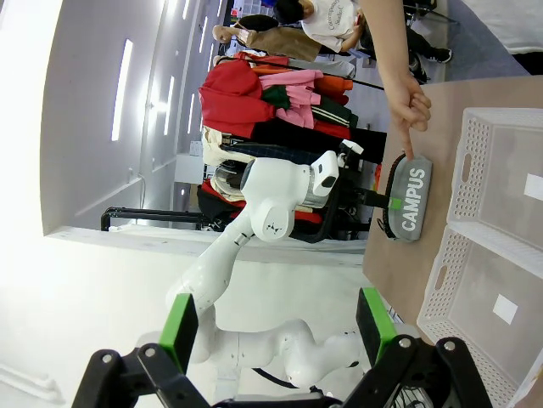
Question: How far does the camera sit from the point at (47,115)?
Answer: 5.1 ft

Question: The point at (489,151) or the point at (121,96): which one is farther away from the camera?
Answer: the point at (121,96)

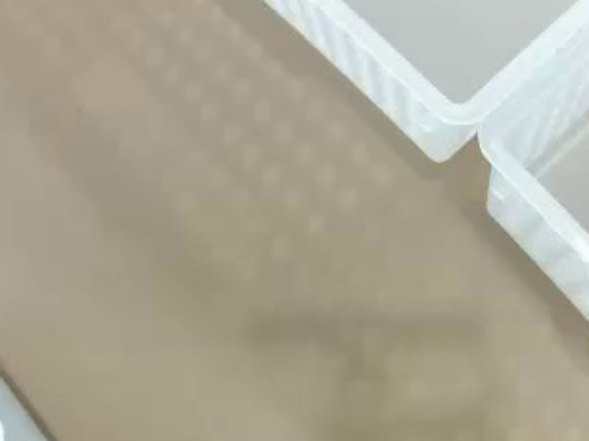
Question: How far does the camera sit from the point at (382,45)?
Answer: 0.6 ft

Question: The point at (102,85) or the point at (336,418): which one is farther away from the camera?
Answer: the point at (102,85)

